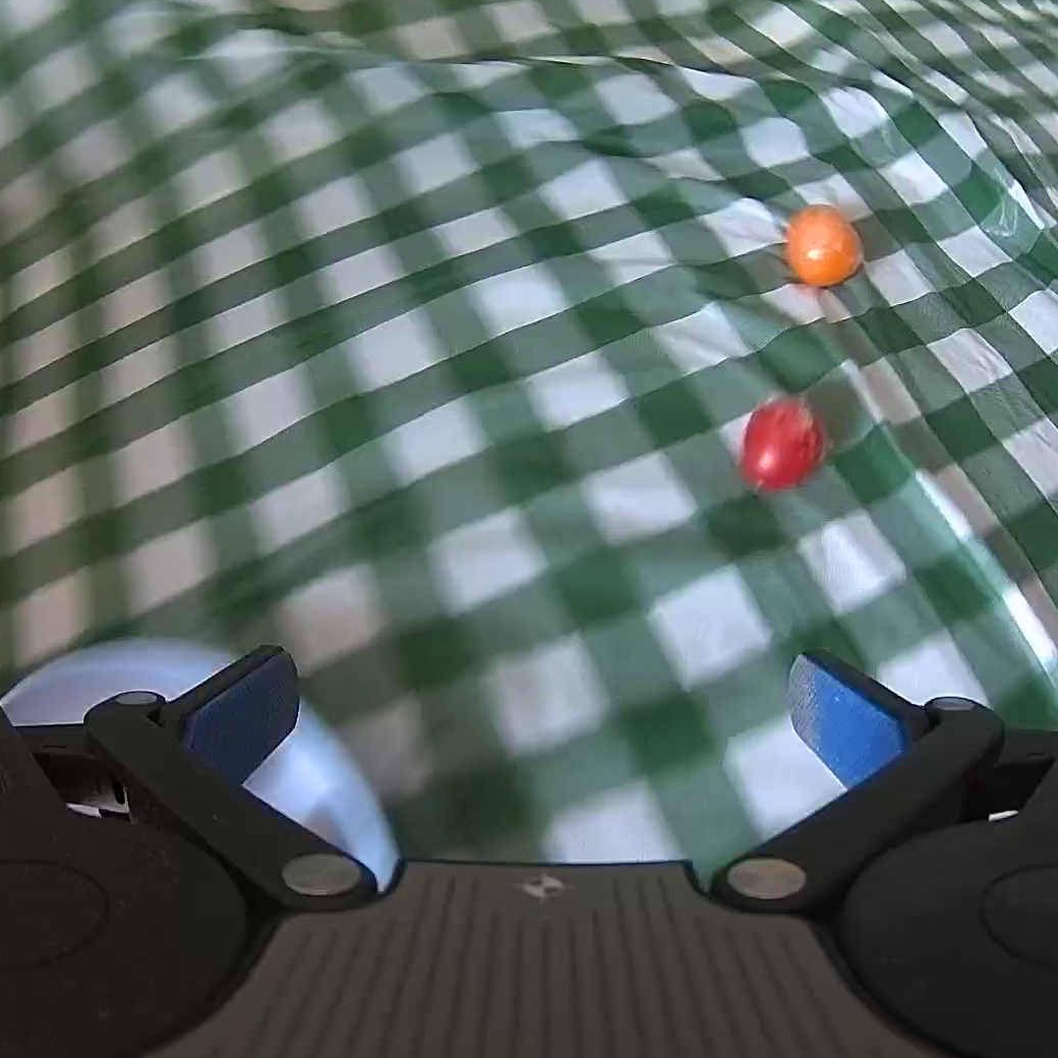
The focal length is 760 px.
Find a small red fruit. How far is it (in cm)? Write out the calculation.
Pixel: (782, 445)
Edge pixels: (741, 473), (816, 417)
Size in pixels = sqrt((816 - 741)^2 + (473 - 417)^2) = 94 px
True size: about 3.5 cm
Depth = focal length * true size / size in pixels = 760 * 3.5 / 94 = 28.3 cm
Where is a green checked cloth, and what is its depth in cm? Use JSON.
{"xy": [368, 251], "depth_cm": 36.7}
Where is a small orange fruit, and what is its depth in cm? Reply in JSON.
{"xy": [823, 246], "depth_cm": 32.1}
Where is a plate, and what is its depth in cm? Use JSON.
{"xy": [328, 790], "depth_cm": 20.5}
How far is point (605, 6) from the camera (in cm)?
43.4
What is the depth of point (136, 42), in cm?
34.9
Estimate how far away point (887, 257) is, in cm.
34.4
